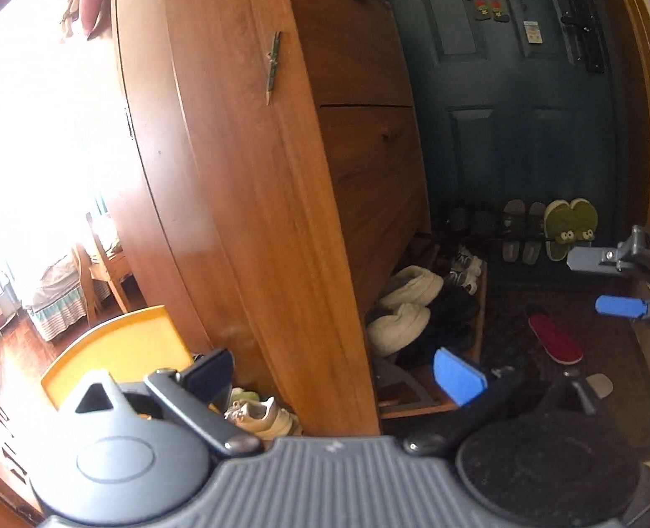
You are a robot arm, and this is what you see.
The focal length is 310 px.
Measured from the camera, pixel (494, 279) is 45.9 in away.
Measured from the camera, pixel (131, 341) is 17.3 in away.
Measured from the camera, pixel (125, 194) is 32.3 in away.
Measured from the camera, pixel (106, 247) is 54.5 in away.
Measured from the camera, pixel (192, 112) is 17.1 in away.
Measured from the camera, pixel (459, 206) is 43.3 in away.
